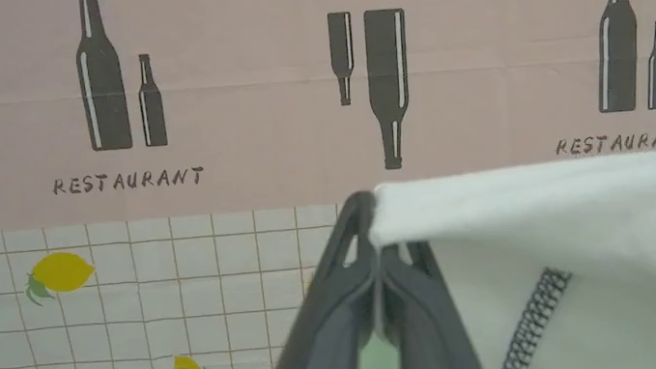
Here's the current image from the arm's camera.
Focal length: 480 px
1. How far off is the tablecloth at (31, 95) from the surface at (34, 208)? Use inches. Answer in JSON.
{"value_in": 5.1}
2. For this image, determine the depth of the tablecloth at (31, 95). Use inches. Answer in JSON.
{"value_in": 21.2}
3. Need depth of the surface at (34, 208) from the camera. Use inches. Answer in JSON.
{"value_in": 22.4}
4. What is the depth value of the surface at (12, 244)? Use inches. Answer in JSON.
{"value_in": 22.8}
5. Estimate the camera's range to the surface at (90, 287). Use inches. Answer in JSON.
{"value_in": 23.2}
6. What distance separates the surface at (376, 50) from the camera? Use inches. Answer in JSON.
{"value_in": 20.7}
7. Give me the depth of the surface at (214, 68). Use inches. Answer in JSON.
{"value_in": 20.9}
